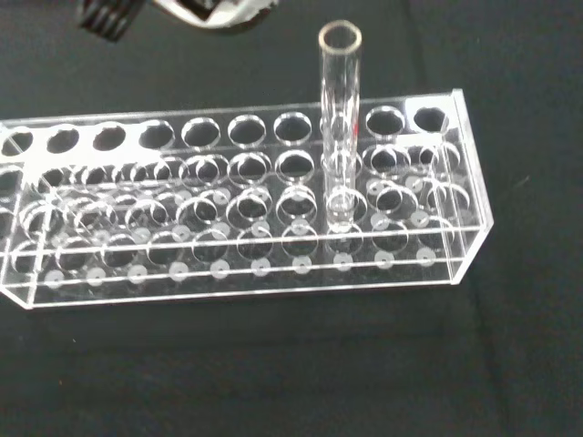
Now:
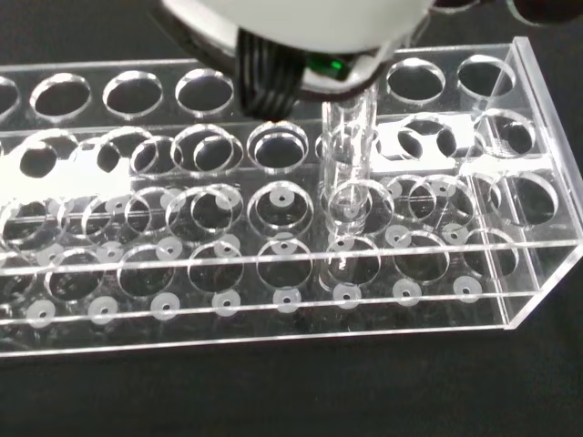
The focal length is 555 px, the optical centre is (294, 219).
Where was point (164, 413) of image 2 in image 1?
[223, 338]
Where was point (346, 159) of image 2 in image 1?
[339, 175]
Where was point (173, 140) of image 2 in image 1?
[228, 164]
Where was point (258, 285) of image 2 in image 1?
[282, 255]
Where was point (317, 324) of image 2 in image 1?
[323, 281]
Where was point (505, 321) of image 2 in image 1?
[450, 278]
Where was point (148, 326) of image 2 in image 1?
[209, 283]
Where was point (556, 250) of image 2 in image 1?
[474, 232]
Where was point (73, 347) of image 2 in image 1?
[161, 297]
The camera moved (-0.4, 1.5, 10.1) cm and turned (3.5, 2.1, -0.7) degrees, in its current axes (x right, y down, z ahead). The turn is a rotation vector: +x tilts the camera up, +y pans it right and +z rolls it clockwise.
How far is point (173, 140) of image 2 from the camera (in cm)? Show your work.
Match in image 1: (228, 164)
Lens distortion: small
With the camera's turn undone = (228, 164) rotated by (-3.5, -2.1, 0.7) degrees = (208, 197)
Disparity in y = 197 - 140 = 57 px
Pixels from centre = 197 - 219 = -22 px
Depth = (focal length * move down - pixels from centre * move ahead) / disparity = (555 * 1.5 - (-22) * 10.1) / 57 = (832.5 - (-222.2)) / 57 = 1054.7 / 57 = 18.5 cm
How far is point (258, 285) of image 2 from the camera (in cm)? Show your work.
Match in image 1: (282, 255)
Lens distortion: small
With the camera's turn undone = (282, 255) rotated by (-3.5, -2.1, 0.7) degrees = (261, 289)
Disparity in y = 289 - 285 = 4 px, too small to triangulate
Estimated depth: about 21.2 cm
